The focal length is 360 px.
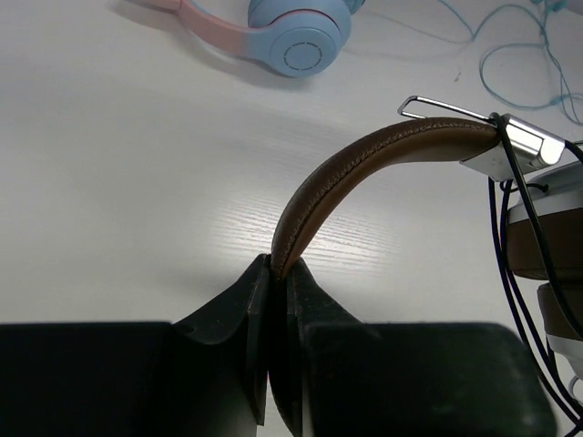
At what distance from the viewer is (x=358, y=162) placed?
0.129m

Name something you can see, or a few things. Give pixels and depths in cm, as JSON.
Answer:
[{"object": "brown headband", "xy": [363, 159], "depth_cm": 13.0}]

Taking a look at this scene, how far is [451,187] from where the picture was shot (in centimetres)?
37.0

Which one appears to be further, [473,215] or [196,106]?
[473,215]

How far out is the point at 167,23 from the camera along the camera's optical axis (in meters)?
0.318

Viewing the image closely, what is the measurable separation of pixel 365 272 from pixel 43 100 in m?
0.295

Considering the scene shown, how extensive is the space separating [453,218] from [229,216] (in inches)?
8.88

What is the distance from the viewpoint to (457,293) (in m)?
0.341

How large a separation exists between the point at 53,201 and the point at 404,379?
293mm

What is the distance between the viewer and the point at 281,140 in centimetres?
32.4

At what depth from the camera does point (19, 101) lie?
0.266 metres

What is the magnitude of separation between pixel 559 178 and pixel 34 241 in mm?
310

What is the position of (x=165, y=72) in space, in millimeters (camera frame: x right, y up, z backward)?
(-112, 131, -306)

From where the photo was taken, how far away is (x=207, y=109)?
0.309 metres

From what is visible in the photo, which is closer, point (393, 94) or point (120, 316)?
point (120, 316)

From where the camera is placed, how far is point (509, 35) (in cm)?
46.3

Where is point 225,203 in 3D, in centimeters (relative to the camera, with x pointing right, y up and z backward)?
(-5.7, 1.7, -29.4)

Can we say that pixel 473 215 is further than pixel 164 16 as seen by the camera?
Yes
